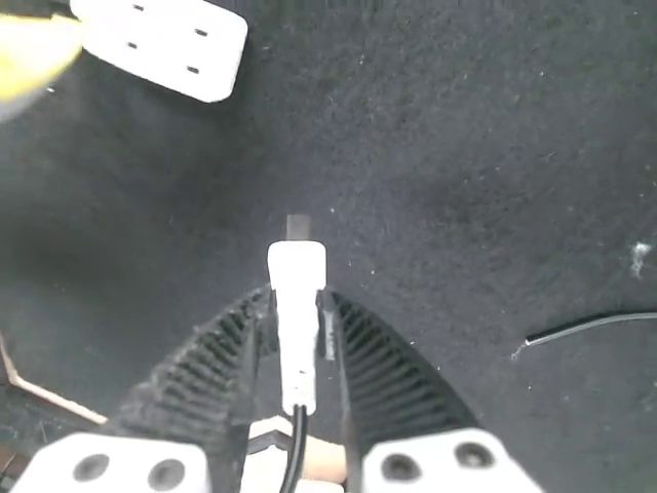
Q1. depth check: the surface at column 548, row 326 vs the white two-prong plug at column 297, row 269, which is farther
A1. That would be the surface at column 548, row 326.

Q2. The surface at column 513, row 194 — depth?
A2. The depth is 18.6 centimeters.

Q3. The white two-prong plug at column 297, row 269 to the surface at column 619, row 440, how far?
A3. Estimated: 20.9 centimeters.

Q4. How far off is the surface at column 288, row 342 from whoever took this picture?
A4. That's 12.7 centimeters.

